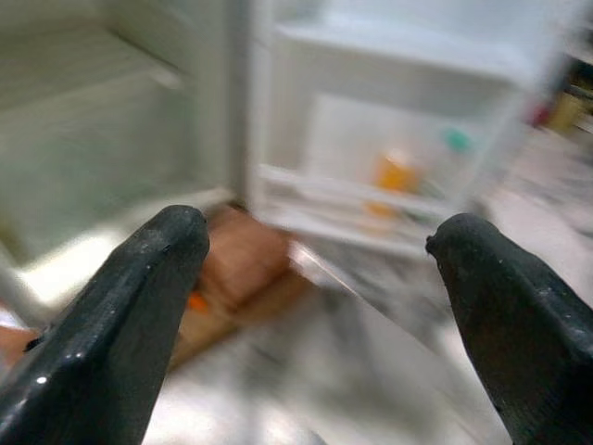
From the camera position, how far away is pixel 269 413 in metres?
0.756

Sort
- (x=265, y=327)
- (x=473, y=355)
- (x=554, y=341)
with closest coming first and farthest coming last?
1. (x=554, y=341)
2. (x=473, y=355)
3. (x=265, y=327)

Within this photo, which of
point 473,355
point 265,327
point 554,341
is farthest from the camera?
point 265,327

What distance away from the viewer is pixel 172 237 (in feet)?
0.259

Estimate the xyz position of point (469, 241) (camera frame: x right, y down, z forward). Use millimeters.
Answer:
(40, 6, 84)

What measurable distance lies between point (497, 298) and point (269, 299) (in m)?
0.835

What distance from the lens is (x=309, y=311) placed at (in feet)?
2.956

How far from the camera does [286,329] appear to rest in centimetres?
87.7

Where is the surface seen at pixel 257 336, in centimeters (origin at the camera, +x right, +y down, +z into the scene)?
(-9.0, 27.8, 86.3)

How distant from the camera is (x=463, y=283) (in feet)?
0.282

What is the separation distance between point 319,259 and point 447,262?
0.892 m

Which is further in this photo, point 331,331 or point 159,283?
point 331,331

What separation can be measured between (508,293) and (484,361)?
0.018 meters

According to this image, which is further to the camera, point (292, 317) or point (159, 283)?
point (292, 317)

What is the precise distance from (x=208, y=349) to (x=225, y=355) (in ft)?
0.130

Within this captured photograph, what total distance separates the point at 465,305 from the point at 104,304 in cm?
7.6

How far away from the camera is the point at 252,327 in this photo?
2.848 feet

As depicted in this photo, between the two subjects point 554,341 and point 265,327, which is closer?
point 554,341

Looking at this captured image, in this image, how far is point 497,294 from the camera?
0.074m

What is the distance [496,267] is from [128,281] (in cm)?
7.0

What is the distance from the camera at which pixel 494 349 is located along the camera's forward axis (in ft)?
0.248

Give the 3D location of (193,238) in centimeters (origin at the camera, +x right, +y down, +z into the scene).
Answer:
(-2.5, 0.5, 8.9)

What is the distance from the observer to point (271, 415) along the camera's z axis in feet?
2.480
